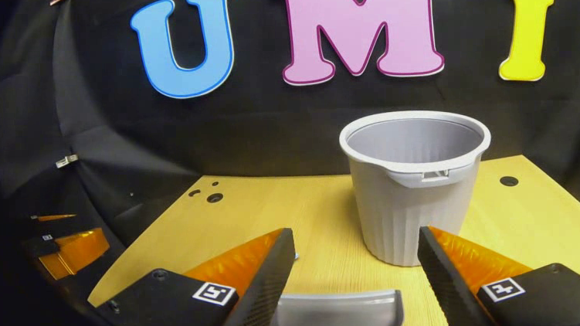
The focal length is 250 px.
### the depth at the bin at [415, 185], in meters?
0.239 meters

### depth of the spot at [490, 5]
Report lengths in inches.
10.9 inches

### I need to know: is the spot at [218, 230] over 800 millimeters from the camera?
No

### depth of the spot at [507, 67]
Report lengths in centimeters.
34.9 centimeters

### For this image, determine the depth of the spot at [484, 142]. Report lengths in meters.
0.236 meters

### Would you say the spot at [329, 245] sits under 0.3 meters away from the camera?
No

